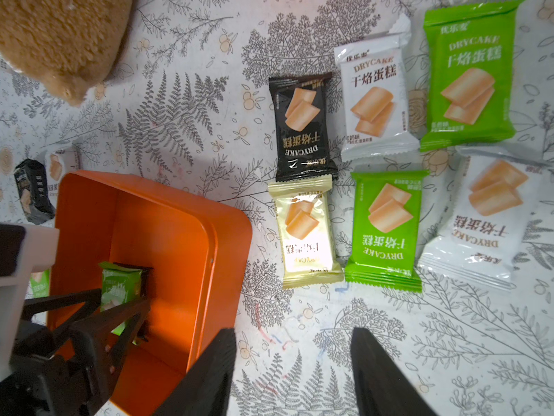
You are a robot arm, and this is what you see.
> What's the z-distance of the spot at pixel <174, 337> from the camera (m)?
approx. 0.268 metres
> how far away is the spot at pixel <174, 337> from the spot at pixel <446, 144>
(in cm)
approx. 31.2 centimetres
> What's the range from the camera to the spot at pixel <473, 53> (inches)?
approx. 5.5 inches
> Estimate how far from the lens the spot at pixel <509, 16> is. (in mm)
approx. 131 millimetres
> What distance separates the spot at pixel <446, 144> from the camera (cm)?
approx. 15.5 centimetres
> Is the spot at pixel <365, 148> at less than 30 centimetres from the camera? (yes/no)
yes
